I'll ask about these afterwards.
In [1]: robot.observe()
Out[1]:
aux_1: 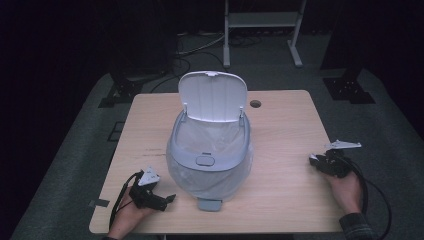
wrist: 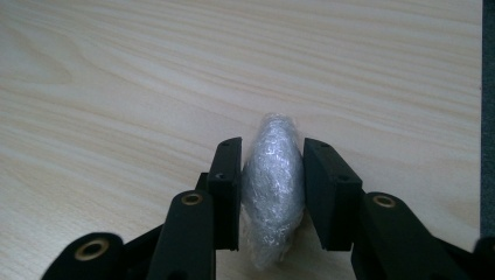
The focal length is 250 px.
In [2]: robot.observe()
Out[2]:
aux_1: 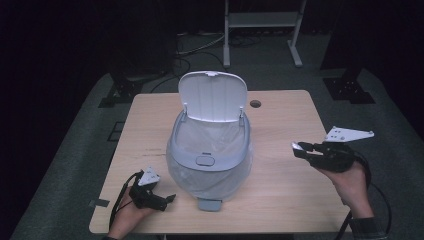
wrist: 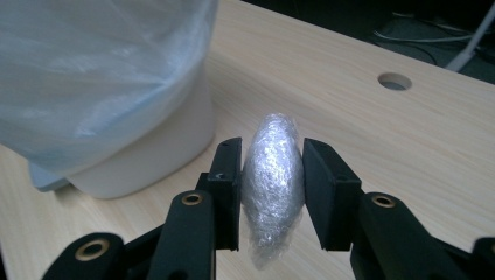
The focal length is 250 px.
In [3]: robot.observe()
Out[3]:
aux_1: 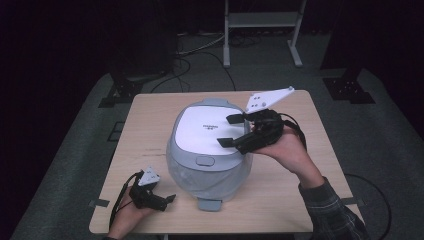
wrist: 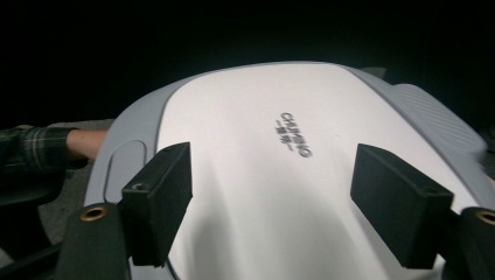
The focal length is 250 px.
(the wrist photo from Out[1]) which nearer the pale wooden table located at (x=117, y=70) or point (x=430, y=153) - Point (x=430, y=153).
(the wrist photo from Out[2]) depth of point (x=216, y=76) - 0.424m.
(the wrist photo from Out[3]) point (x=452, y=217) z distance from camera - 0.065m.
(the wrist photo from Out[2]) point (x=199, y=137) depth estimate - 0.298m.
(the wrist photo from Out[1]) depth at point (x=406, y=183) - 0.115m.
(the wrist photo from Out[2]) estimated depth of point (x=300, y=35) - 0.497m.
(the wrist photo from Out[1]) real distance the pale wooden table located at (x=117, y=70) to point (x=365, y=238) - 0.151m.
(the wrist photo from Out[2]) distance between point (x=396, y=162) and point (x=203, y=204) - 0.287m.
